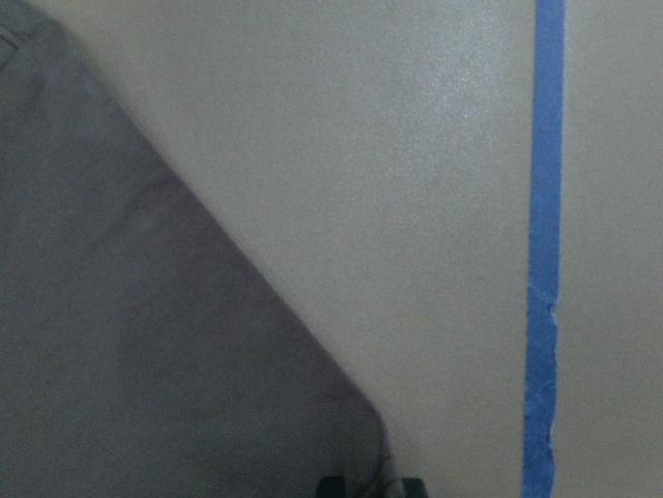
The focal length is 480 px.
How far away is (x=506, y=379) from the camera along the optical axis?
157 millimetres

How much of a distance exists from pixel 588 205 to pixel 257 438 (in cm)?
13.5

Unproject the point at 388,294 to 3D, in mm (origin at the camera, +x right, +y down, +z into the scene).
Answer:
(19, 16, 162)

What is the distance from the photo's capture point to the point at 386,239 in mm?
165

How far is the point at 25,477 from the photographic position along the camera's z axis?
15.7 centimetres

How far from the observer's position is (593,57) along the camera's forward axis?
169 mm

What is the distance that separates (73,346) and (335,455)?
0.10 metres

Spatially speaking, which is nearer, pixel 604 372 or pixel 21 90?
pixel 604 372

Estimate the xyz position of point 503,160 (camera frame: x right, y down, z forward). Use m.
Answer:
(0.059, -0.030, 0.166)

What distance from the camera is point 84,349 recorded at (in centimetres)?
16.2

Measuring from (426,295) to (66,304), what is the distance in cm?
12.3

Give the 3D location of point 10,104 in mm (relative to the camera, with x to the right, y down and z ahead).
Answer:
(-119, -53, 176)

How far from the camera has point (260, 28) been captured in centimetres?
17.7

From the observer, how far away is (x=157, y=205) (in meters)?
0.17

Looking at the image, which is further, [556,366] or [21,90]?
[21,90]

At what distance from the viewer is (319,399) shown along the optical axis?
0.16 meters

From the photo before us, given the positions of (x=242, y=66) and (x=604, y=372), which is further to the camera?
(x=242, y=66)

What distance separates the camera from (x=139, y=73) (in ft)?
0.58

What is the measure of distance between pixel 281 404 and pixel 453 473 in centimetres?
6.0

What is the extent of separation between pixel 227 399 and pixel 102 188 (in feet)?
0.28

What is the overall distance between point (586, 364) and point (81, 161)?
187 mm
